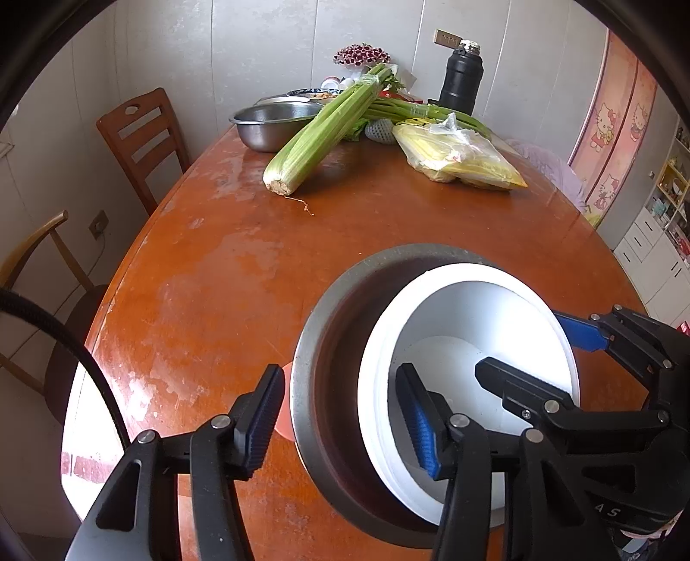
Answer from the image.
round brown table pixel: 354,241
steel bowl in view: yep
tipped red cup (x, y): not in view
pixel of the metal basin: 276,123
